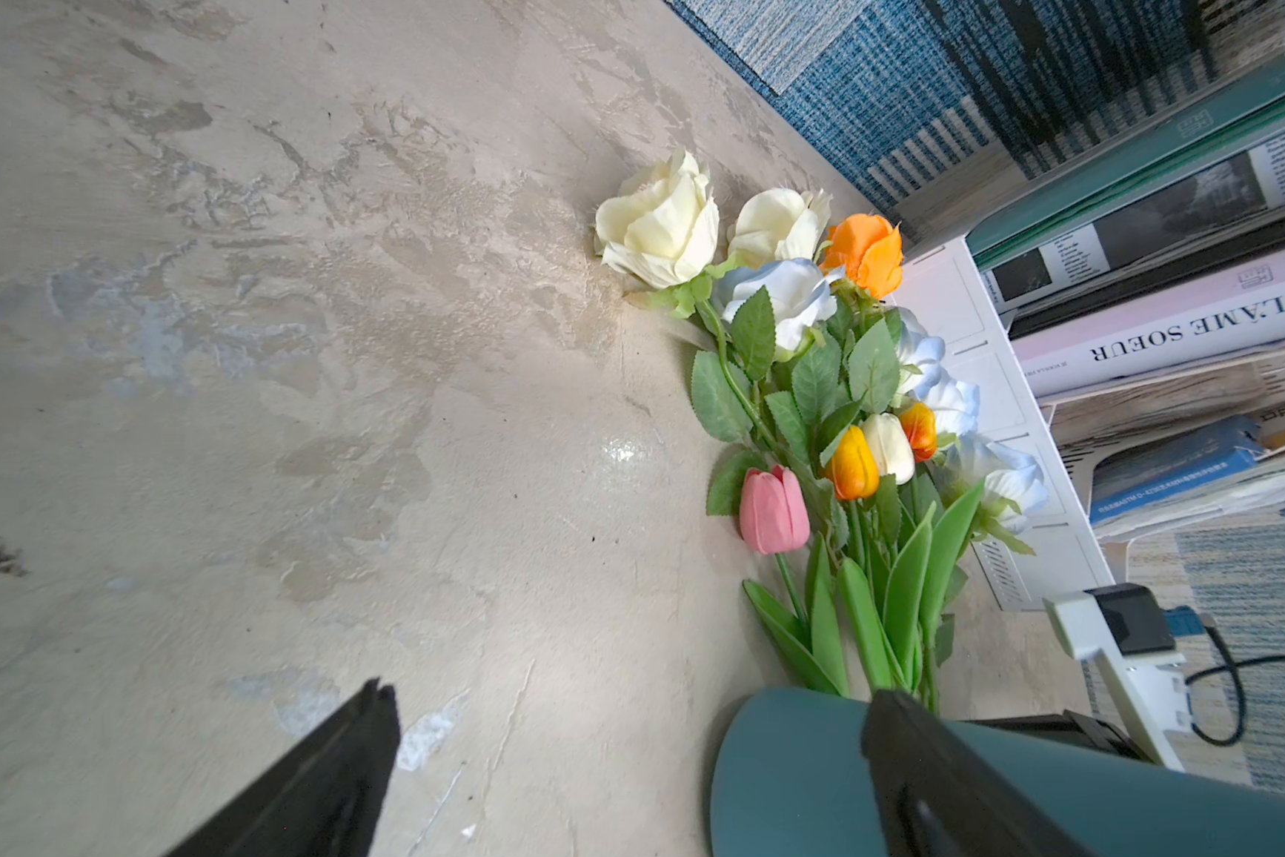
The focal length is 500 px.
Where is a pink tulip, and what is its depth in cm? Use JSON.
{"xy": [771, 498], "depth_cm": 26.5}
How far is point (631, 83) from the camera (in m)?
0.329
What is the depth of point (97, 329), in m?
0.144
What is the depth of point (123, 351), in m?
0.146
